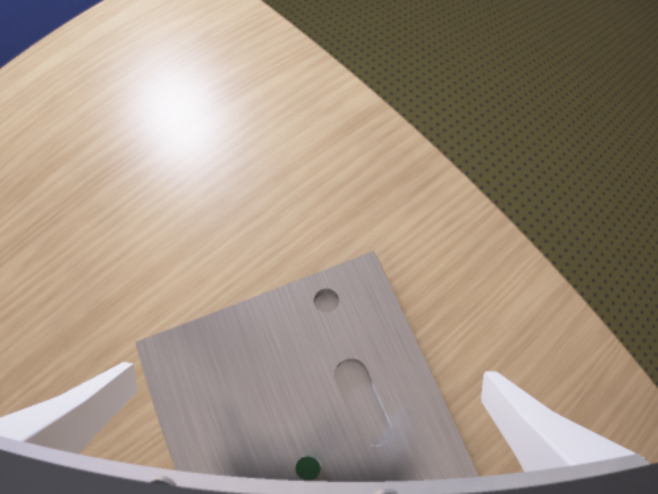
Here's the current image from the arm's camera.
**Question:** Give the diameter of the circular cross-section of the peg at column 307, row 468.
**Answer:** 1 centimeter

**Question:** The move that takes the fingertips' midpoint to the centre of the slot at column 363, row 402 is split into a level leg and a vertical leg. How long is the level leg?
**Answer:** 2 centimeters

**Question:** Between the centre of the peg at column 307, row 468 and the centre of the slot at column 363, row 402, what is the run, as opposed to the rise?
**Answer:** 4 centimeters

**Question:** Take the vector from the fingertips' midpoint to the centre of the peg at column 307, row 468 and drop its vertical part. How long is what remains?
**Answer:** 3 centimeters

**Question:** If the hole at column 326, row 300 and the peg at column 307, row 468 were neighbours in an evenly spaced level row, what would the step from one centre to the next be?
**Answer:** 8 centimeters

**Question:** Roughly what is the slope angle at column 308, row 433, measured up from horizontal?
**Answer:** 0°

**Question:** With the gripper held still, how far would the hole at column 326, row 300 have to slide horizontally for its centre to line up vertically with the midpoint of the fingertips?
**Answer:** 5 centimeters

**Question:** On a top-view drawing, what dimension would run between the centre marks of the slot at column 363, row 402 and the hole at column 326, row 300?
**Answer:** 5 centimeters

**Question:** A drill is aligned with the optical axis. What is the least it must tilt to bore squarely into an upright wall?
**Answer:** 67°

